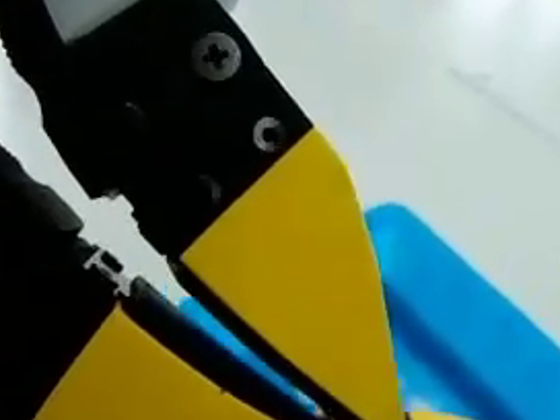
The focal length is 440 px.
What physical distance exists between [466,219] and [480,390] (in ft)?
0.421

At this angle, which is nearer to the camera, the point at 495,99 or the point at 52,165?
the point at 52,165

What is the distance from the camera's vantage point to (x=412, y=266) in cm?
21.4

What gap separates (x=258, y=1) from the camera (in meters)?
0.617

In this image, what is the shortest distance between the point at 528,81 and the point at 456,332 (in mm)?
372

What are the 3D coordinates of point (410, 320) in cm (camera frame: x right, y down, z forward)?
(6.8, 5.9, 21.9)

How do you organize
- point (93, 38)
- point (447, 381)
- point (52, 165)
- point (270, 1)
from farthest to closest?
point (270, 1) → point (52, 165) → point (447, 381) → point (93, 38)

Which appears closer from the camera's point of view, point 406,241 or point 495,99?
point 406,241

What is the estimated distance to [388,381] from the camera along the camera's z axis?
65mm

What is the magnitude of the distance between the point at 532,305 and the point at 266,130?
237 mm

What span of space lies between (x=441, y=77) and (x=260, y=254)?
0.438 metres

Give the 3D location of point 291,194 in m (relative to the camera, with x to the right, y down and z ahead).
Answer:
(0.001, -0.002, 0.054)

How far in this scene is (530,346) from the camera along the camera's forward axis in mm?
159

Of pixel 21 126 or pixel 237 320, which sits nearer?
pixel 237 320

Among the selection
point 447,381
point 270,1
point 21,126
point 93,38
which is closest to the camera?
point 93,38

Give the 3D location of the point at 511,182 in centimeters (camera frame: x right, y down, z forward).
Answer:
(17.8, -2.1, 30.5)

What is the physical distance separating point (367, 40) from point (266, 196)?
1.650 ft

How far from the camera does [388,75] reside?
0.430m

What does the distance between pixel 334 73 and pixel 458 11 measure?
1.084 feet

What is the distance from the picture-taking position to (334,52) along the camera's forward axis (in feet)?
1.537

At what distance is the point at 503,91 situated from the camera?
41.0 cm

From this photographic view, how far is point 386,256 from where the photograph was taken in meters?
0.229

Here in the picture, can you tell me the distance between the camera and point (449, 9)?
614 millimetres
